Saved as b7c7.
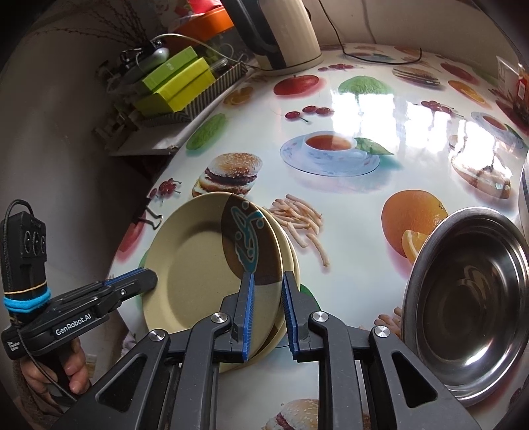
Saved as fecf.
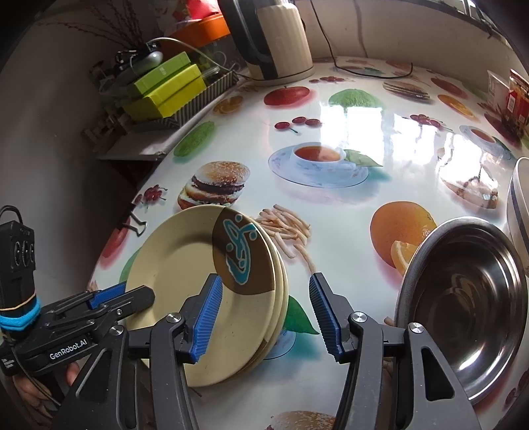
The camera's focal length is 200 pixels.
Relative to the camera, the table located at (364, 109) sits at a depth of 0.23 meters.
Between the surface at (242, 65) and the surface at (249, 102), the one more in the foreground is the surface at (249, 102).
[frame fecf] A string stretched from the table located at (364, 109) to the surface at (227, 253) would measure 0.26 meters.
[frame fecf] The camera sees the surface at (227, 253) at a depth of 0.15 meters.
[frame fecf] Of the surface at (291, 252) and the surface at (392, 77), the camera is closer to the surface at (291, 252).
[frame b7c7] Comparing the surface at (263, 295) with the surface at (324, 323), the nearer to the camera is the surface at (324, 323).
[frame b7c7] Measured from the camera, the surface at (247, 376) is 0.13 meters away.
